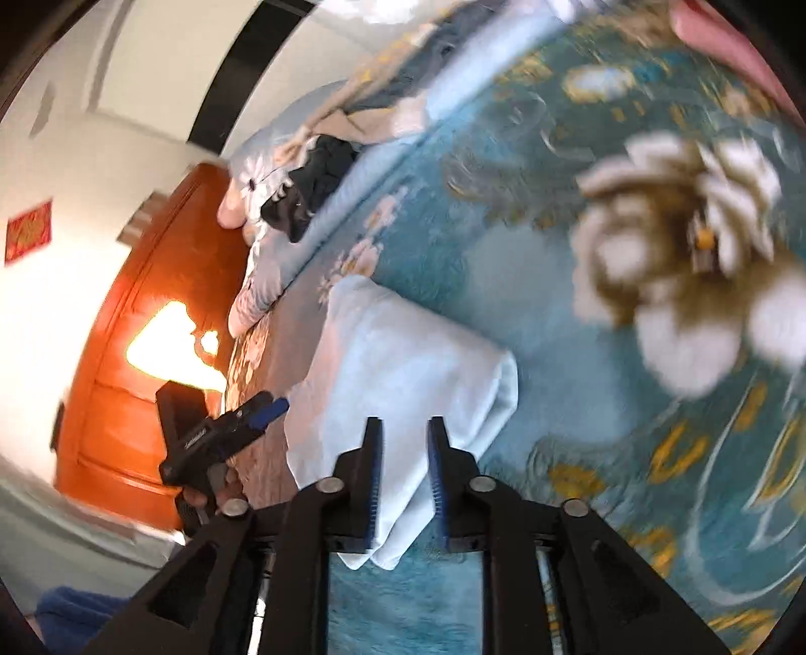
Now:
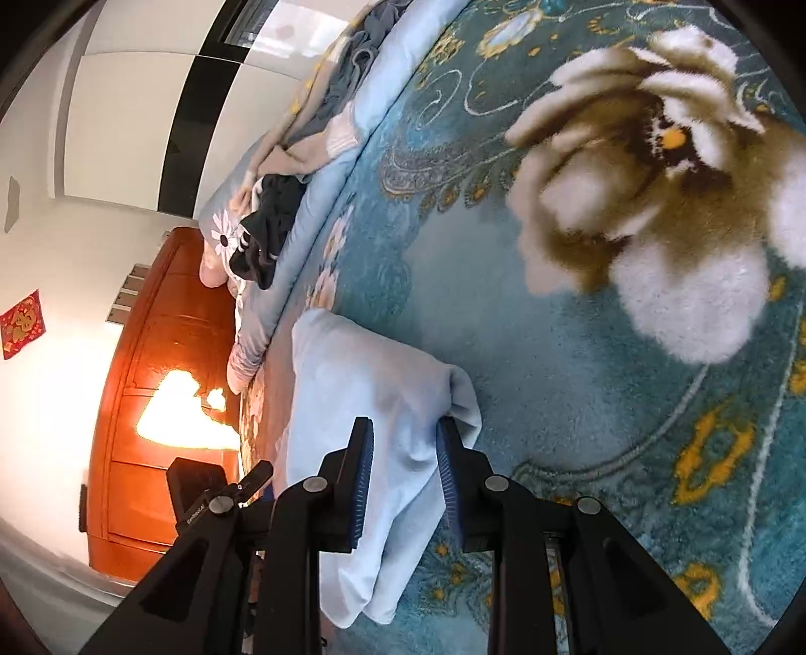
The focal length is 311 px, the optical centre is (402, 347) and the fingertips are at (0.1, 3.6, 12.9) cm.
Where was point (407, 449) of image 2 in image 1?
[457, 415]
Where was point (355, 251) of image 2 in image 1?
[407, 232]
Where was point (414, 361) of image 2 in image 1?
[479, 347]
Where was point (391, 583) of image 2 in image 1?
[407, 529]
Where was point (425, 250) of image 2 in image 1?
[486, 253]
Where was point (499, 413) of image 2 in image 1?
[532, 397]
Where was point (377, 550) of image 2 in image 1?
[403, 500]
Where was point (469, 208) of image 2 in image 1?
[534, 232]
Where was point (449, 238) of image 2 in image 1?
[512, 251]
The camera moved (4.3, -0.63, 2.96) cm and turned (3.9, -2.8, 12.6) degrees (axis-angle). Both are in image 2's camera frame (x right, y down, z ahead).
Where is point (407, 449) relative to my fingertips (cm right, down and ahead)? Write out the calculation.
Match in image 1: (457, 415)
Lens distortion: small
Corrected for the turn = (457, 415) rotated by (-3.9, 2.8, -12.6) degrees = (490, 422)
Disparity in x = 490 − 407 = 83 px
Pixels from centre = 490 − 402 = 88 px
Depth = (focal length × move right − pixels from centre × move ahead) / disparity = (311 × 4.3 − 88 × 2.96) / 83 = (1337.3 − 260.48) / 83 = 1076.82 / 83 = 13.0 cm
Right of the camera = (x − centre x) × depth / focal length = (407 − 402) × 13.0 / 311 = 0.2 cm
Down from the camera = (y − centre y) × depth / focal length = (449 − 347) × 13.0 / 311 = 4.3 cm
From the fingertips = (right, down, depth) − fingertips = (0.2, 4.3, 13.0) − (0.1, 3.6, 12.9) = (0.1, 0.7, 0.1) cm
Between the fingers? yes
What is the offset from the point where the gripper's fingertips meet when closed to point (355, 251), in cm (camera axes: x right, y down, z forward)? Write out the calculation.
Match in image 1: (407, 232)
Lens distortion: small
Corrected for the turn = (407, 232) rotated by (-3.9, 2.8, -12.6) degrees = (399, 255)
Disparity in x = 399 − 355 = 44 px
Pixels from centre = 399 − 402 = -3 px
Depth = (focal length × move right − pixels from centre × move ahead) / disparity = (311 × 4.3 − (-3) × 2.96) / 44 = (1337.3 − (-8.88)) / 44 = 1346.18 / 44 = 30.6 cm
Right of the camera ≈ -4.8 cm
Down from the camera ≈ -10.0 cm
From the fingertips = (right, down, depth) − fingertips = (-4.8, -10.0, 30.6) − (0.1, 3.6, 12.9) = (-4.9, -13.6, 17.7) cm
Between the fingers? no
